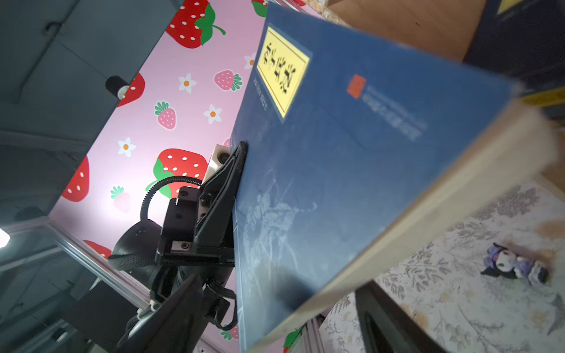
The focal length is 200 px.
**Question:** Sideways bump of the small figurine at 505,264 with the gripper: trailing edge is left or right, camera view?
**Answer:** left

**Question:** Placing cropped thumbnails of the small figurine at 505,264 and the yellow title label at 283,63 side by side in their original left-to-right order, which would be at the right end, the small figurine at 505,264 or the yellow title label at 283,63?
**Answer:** the small figurine

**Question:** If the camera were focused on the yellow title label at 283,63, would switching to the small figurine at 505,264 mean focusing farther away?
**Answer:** yes

